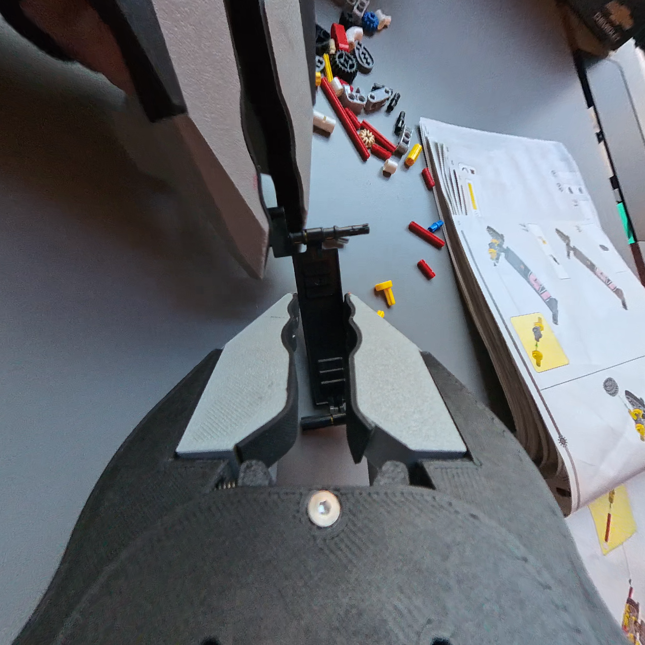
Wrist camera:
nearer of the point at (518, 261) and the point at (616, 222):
point at (518, 261)
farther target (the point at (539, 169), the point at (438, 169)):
point at (539, 169)
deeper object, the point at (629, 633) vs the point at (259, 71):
point at (629, 633)
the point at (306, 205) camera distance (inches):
5.1
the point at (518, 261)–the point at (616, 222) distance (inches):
7.9
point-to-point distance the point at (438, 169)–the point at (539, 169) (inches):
5.3
